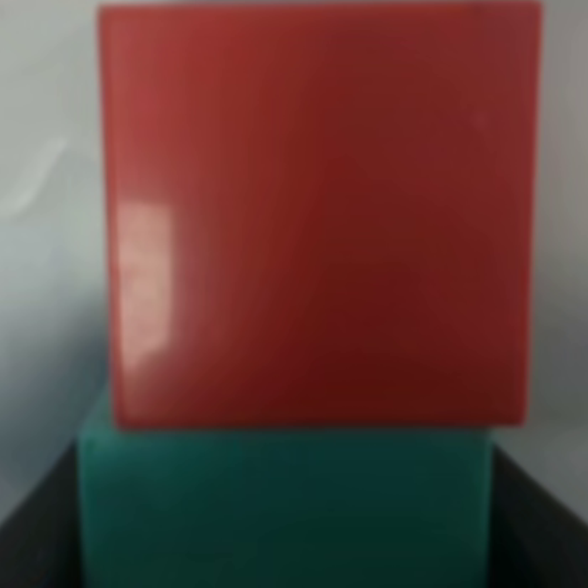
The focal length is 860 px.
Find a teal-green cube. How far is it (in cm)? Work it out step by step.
Pixel: (284, 510)
Endpoints: (79, 491), (490, 491)
Span in the image = 490 - 79 = 411 px
Real span: about 4.5 cm
Depth = focal length * real span / span in the image = 860 * 4.5 / 411 = 9.4 cm
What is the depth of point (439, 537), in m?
0.096
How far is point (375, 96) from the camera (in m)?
0.085
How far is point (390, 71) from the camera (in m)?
0.084
